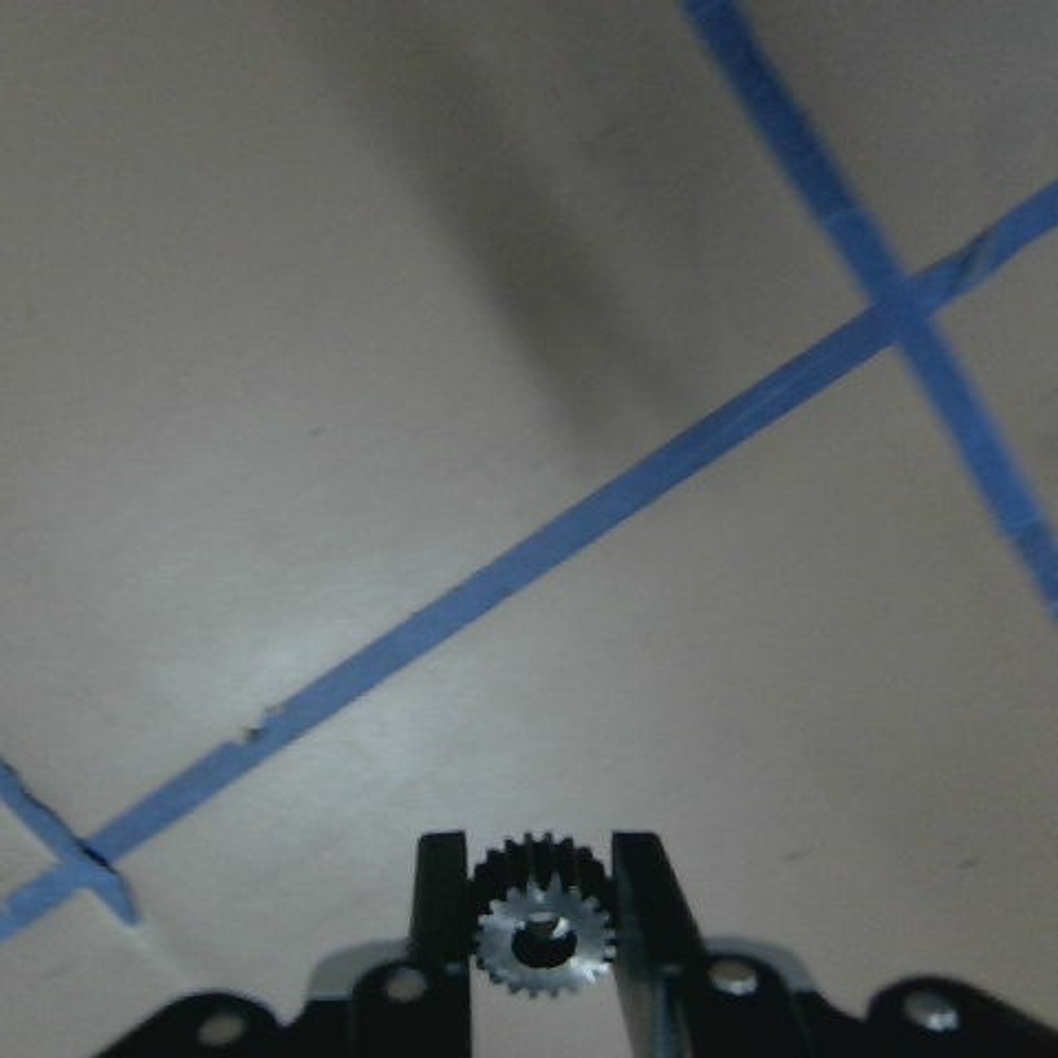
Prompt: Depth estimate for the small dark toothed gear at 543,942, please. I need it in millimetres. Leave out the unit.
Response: 140

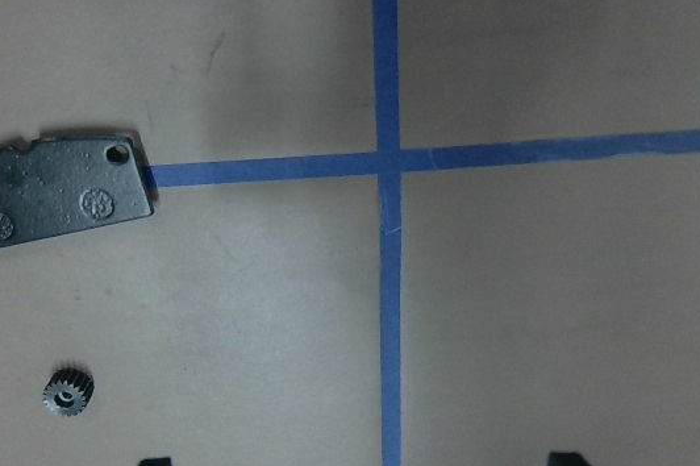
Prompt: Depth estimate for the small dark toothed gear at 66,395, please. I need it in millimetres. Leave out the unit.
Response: 304

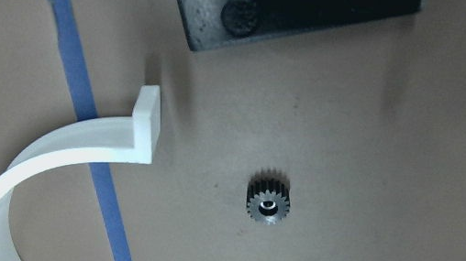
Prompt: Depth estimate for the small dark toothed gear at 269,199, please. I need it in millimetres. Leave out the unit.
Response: 204

